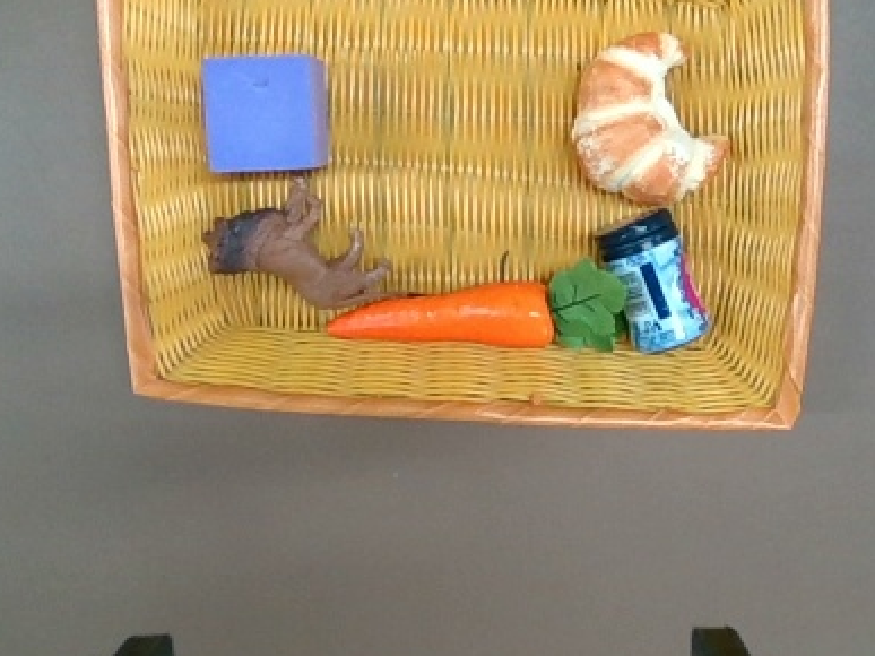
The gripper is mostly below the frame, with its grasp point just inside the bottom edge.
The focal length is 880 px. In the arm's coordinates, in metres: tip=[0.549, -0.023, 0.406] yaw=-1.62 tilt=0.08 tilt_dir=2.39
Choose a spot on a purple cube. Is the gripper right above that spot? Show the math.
Purple cube: at (267, 105)
Where the gripper would land: (503, 316)
Gap right in the image ≈ -0.127 m
Gap up in the image ≈ 0.124 m
Image right, in the arm's axes = (cos(yaw), sin(yaw)) = (cos(-1.62), sin(-1.62)) = (-0.049, -0.999)
Image up, in the arm's axes = (-sin(yaw), cos(yaw)) = (0.999, -0.049)
Move = gap right * image right + gap up * image up = -0.127 * (-0.049, -0.999) + 0.124 * (0.999, -0.049) = (0.130, 0.121) m
Goal = tip + move = (0.549, -0.023) + (0.130, 0.121) = (0.679, 0.098) m
Length of the move = sqrt(0.130^2 + 0.121^2) = 0.178 m
Lined up (within 0.02 m)? 0.178 >= 0.02, so no
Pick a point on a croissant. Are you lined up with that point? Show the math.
Croissant: at (638, 152)
Where the gripper would land: (503, 316)
Gap right in the image ≈ 0.079 m
Gap up in the image ≈ 0.096 m
Image right, in the arm's axes = (cos(yaw), sin(yaw)) = (cos(-1.62), sin(-1.62)) = (-0.049, -0.999)
Image up, in the arm's axes = (-sin(yaw), cos(yaw)) = (0.999, -0.049)
Move = gap right * image right + gap up * image up = 0.079 * (-0.049, -0.999) + 0.096 * (0.999, -0.049) = (0.092, -0.084) m
Goal = tip + move = (0.549, -0.023) + (0.092, -0.084) = (0.641, -0.107) m
Length of the move = sqrt(0.092^2 + (-0.084)^2) = 0.125 m
Lined up (within 0.02 m)? 0.125 >= 0.02, so no
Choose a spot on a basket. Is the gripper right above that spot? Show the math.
Basket: at (453, 14)
Where the gripper would land: (503, 316)
Gap right in the image ≈ -0.029 m
Gap up in the image ≈ 0.180 m
Image right, in the arm's axes = (cos(yaw), sin(yaw)) = (cos(-1.62), sin(-1.62)) = (-0.049, -0.999)
Image up, in the arm's axes = (-sin(yaw), cos(yaw)) = (0.999, -0.049)
Move = gap right * image right + gap up * image up = -0.029 * (-0.049, -0.999) + 0.180 * (0.999, -0.049) = (0.181, 0.020) m
Goal = tip + move = (0.549, -0.023) + (0.181, 0.020) = (0.730, -0.003) m
Length of the move = sqrt(0.181^2 + 0.020^2) = 0.182 m
Lined up (within 0.02 m)? 0.182 >= 0.02, so no
